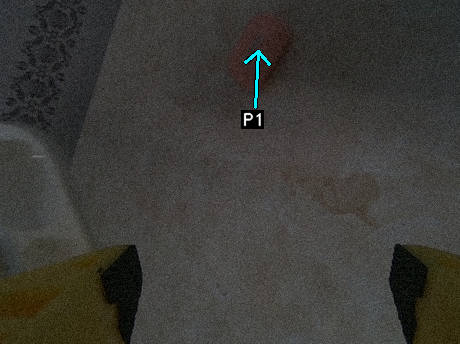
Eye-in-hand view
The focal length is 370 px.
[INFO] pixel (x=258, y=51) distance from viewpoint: 27.3 centimetres
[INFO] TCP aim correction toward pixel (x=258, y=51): left: 0.4 centimetres / up: 0.4 centimetres
